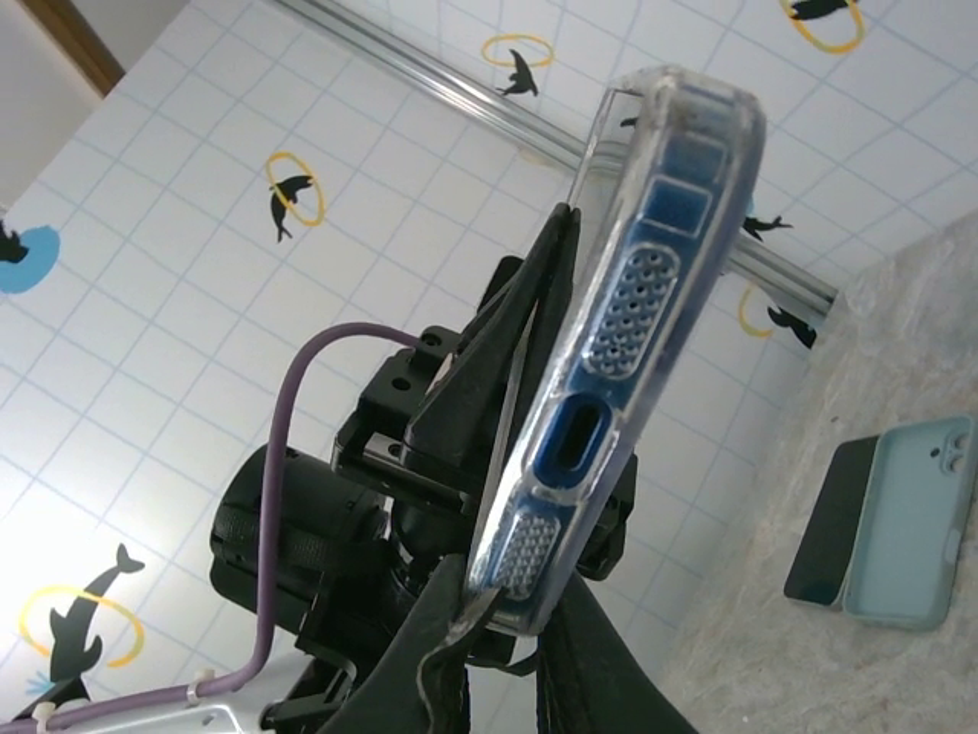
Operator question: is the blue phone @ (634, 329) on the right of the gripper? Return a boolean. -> True
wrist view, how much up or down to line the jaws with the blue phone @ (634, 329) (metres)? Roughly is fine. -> up: 0.05
